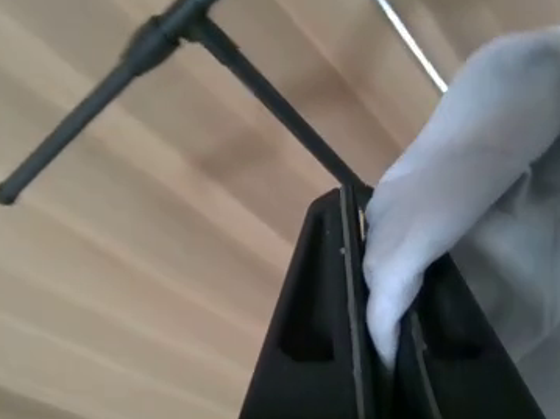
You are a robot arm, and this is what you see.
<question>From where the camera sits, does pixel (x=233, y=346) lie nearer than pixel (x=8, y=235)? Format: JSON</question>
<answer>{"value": false}</answer>
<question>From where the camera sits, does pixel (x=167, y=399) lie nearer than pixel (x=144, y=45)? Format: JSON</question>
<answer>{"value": false}</answer>
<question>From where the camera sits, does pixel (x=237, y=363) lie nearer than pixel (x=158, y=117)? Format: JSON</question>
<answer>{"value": false}</answer>
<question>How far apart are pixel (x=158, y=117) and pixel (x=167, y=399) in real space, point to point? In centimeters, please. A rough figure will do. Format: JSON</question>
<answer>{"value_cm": 81}</answer>
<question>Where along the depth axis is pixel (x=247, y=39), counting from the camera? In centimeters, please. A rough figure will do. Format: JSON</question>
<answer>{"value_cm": 74}</answer>
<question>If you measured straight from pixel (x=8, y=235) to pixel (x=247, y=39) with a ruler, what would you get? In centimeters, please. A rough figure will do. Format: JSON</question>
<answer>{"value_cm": 56}</answer>
